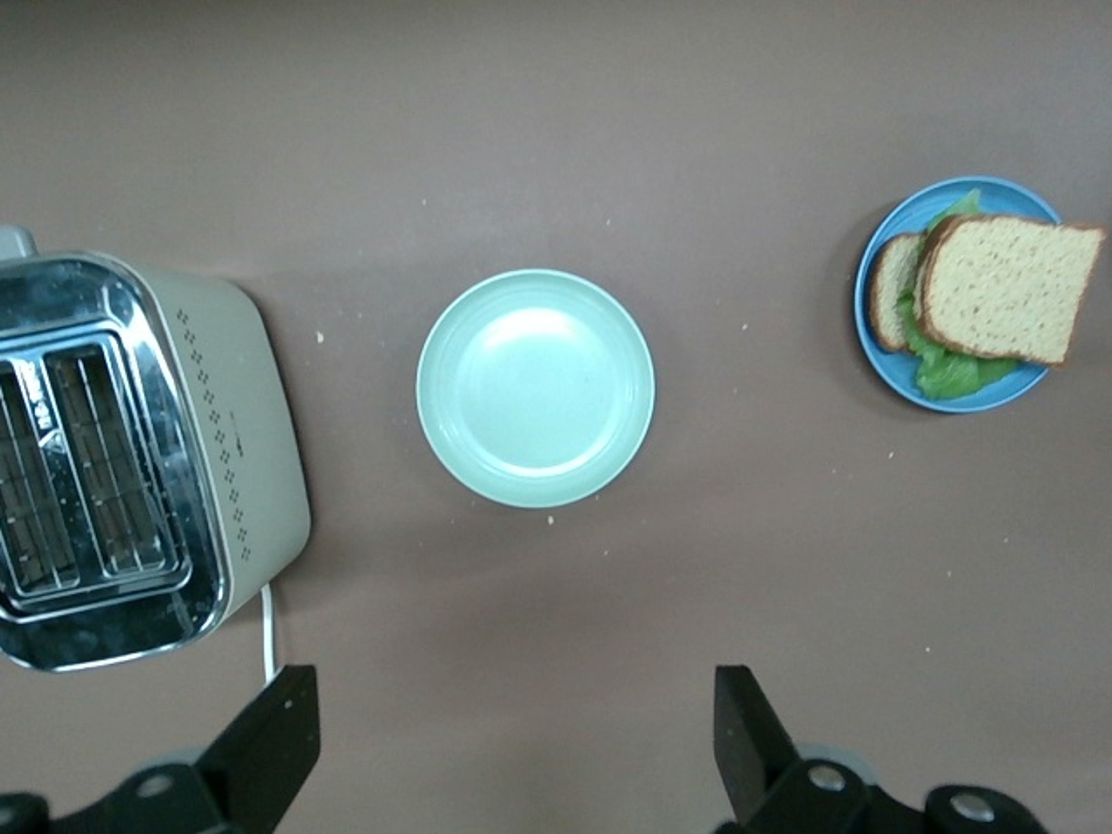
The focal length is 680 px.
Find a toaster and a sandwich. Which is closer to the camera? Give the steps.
Toaster: pixel (157, 504), depth ≈ 40.4 cm
Sandwich: pixel (979, 294), depth ≈ 53.3 cm
Compare the depths: 40.4 < 53.3
Closer to the camera: toaster
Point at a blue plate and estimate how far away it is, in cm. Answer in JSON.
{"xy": [1001, 198], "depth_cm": 58.4}
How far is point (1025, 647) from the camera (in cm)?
64.1
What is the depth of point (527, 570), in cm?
60.9
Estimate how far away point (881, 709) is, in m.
0.641
